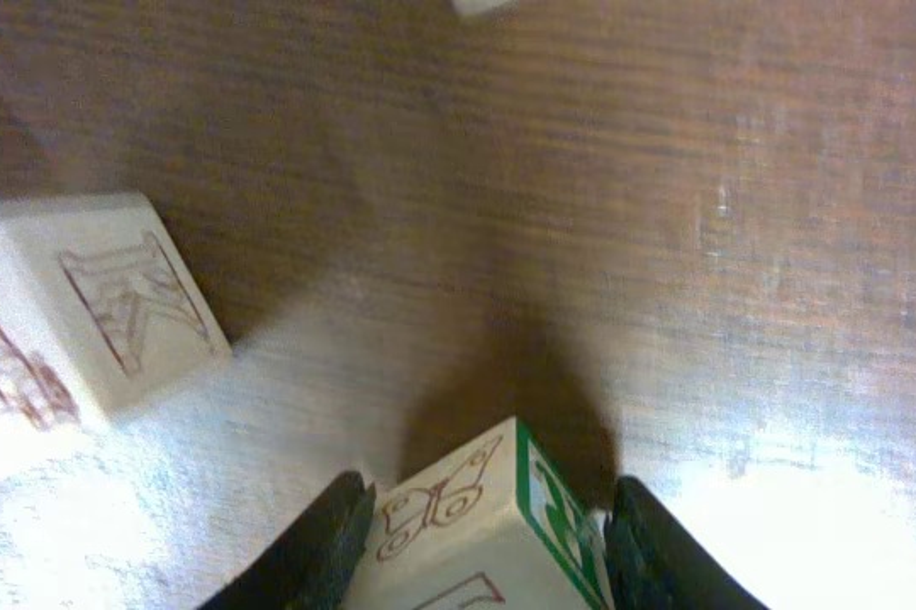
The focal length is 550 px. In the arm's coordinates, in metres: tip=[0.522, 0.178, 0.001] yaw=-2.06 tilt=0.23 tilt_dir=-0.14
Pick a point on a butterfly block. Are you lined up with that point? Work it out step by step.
Butterfly block: at (460, 499)
Spot straight below the gripper: (485, 504)
Offset right in the picture ≈ -0.002 m
Offset up in the picture ≈ 0.009 m
Picture right, in the arm's axes = (cos(yaw), sin(yaw)) = (cos(-2.06), sin(-2.06)) = (-0.470, -0.883)
Picture up, in the arm's axes = (-sin(yaw), cos(yaw)) = (0.883, -0.470)
Move = offset right × picture right + offset up × picture up = -0.002 × (-0.470, -0.883) + 0.009 × (0.883, -0.470) = (0.009, -0.002) m
Target = tip + move = (0.522, 0.178) + (0.009, -0.002) = (0.531, 0.176) m
Distance to move = √(0.009² + (-0.002)²) = 0.009 m
Lined up (within 0.02 m)? 0.009 < 0.02, so yes
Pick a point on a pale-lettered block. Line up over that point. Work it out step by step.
Pale-lettered block: at (77, 314)
Spot straight below the gripper: (485, 504)
Offset right in the picture ≈ -0.052 m
Offset up in the picture ≈ 0.038 m
Picture right, in the arm's axes = (cos(yaw), sin(yaw)) = (cos(-2.06), sin(-2.06)) = (-0.470, -0.883)
Picture up, in the arm's axes = (-sin(yaw), cos(yaw)) = (0.883, -0.470)
Move = offset right × picture right + offset up × picture up = -0.052 × (-0.470, -0.883) + 0.038 × (0.883, -0.470) = (0.058, 0.028) m
Target = tip + move = (0.522, 0.178) + (0.058, 0.028) = (0.580, 0.206) m
Distance to move = √(0.058² + 0.028²) = 0.064 m
Lined up to begin with (within 0.02 m)? 0.064 ≥ 0.02, so no
